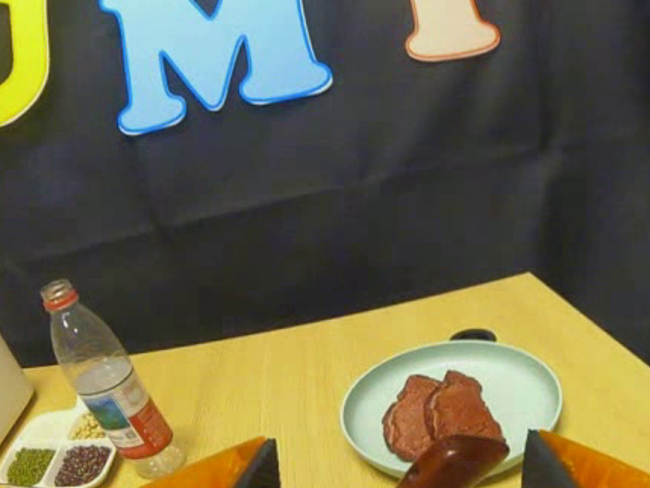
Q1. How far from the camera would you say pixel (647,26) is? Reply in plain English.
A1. Pixel (647,26) has a depth from the camera of 23.1in.

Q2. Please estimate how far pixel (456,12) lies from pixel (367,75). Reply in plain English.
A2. The vector from pixel (456,12) to pixel (367,75) has a length of 7.7in.

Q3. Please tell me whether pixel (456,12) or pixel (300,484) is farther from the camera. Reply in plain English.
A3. Out of pixel (456,12) and pixel (300,484), the one further from the camera is pixel (456,12).

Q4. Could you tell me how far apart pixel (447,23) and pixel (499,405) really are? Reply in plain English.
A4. In the real scene, pixel (447,23) and pixel (499,405) are separated by 25.5in, point to point.

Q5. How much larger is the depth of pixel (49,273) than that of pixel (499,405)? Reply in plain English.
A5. The depth of pixel (49,273) exceeds that of pixel (499,405) by 14.7in.

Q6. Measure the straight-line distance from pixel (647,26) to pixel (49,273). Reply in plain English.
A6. The Euclidean distance from pixel (647,26) to pixel (49,273) measures 44.5in.

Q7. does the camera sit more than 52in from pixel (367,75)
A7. no

